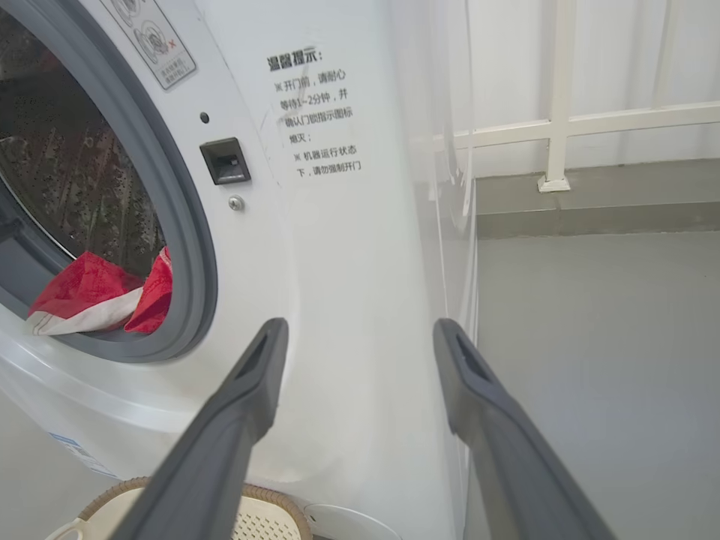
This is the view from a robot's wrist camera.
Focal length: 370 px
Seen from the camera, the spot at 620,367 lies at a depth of 55.1 centimeters.
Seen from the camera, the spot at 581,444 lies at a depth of 46.3 centimeters.
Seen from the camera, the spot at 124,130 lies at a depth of 17.8 centimeters.
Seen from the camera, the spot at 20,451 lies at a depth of 63.1 centimeters.
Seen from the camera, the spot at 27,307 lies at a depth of 32.9 centimeters.
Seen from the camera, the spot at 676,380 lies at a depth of 51.3 centimeters.
